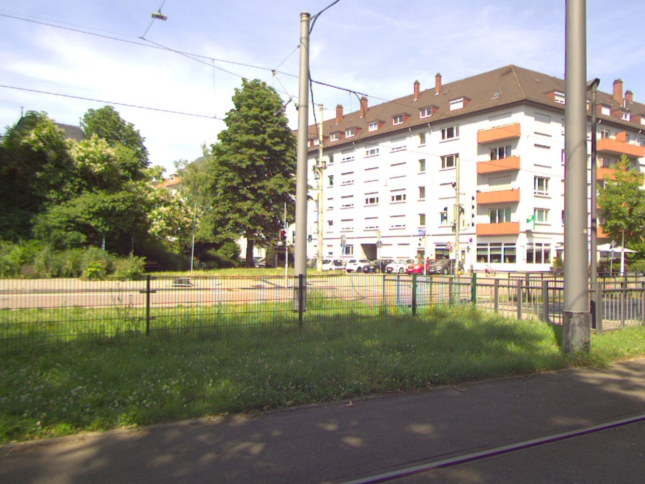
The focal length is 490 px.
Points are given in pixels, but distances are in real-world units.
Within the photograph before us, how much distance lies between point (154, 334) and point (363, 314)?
4297mm

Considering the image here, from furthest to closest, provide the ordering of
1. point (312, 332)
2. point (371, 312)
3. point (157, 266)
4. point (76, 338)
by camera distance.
point (157, 266), point (371, 312), point (312, 332), point (76, 338)

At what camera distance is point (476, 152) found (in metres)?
48.2

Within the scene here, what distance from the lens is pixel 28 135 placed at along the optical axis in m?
29.8

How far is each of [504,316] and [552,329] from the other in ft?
6.35

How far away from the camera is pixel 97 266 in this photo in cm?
2713

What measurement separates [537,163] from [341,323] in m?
42.6

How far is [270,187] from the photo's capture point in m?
40.8

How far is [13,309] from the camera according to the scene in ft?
41.7

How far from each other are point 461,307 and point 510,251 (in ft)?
144

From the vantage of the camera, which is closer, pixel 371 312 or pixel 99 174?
pixel 371 312

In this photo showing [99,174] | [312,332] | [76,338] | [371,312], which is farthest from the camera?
[99,174]

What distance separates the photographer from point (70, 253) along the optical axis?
29.9 meters

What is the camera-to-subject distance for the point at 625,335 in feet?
26.6

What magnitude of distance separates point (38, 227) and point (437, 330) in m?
28.8

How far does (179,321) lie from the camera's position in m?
9.41

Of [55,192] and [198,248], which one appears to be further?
[198,248]

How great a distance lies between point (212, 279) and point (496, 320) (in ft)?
68.1

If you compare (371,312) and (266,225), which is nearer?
(371,312)

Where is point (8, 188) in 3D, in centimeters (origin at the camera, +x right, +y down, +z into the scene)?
(-2103, -342, 3401)

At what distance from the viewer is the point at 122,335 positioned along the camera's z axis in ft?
24.8

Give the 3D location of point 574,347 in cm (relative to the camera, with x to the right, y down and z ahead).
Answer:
(346, 139, 662)

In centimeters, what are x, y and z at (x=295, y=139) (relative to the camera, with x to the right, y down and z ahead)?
(-70, -260, 1307)
